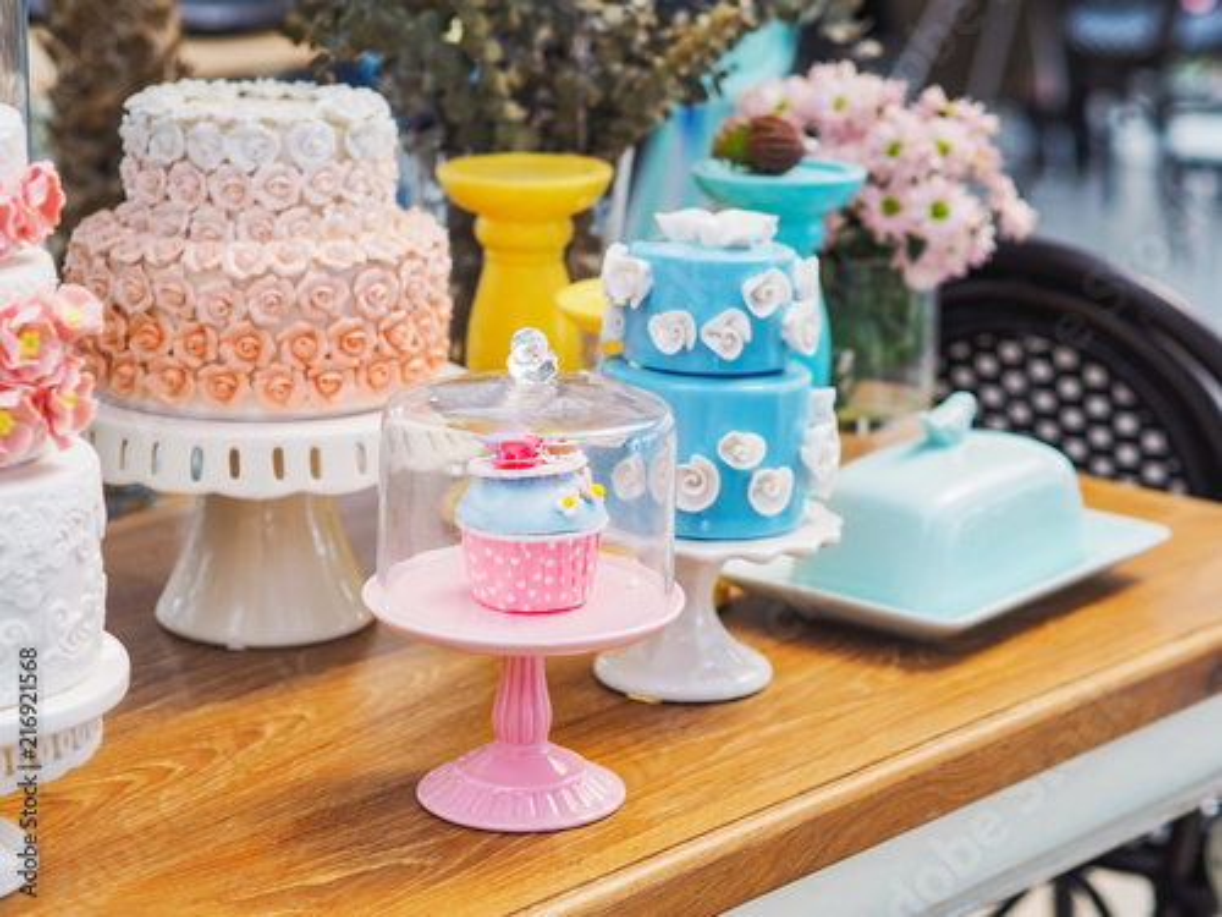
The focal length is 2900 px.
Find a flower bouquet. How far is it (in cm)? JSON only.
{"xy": [895, 221], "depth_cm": 189.0}
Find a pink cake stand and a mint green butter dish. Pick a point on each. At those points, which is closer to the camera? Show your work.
Pink cake stand: at (521, 690), depth ≈ 143.0 cm
Mint green butter dish: at (951, 534), depth ≈ 166.3 cm
Comparison: 143.0 < 166.3
Closer to the camera: pink cake stand
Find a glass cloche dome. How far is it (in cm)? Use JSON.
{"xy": [526, 482], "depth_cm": 138.3}
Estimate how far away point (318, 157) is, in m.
1.559
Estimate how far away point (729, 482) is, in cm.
153.7
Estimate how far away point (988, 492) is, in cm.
169.2
